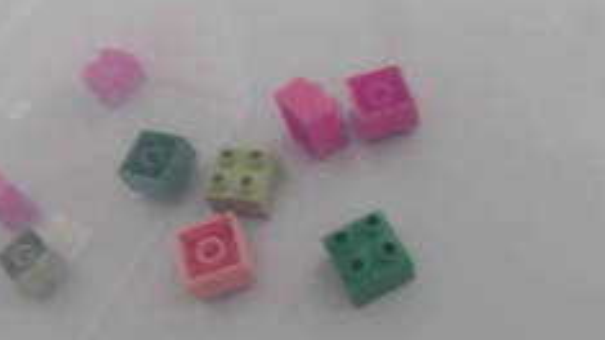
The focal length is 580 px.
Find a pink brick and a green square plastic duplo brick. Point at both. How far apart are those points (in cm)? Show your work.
Pink brick: pixel (310, 109), depth: about 29.3 cm
Green square plastic duplo brick: pixel (372, 261), depth: about 25.2 cm
Difference in the image plane: about 7.9 cm
Depth difference = 29.3 - 25.2 = 4.1 cm
Total distance = sqrt(difference in the image plane^2 + depth difference^2) = sqrt(7.9^2 + 4.1^2) = 8.9 cm
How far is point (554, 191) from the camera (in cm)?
26.1
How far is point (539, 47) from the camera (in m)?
0.306
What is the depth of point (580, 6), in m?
0.313
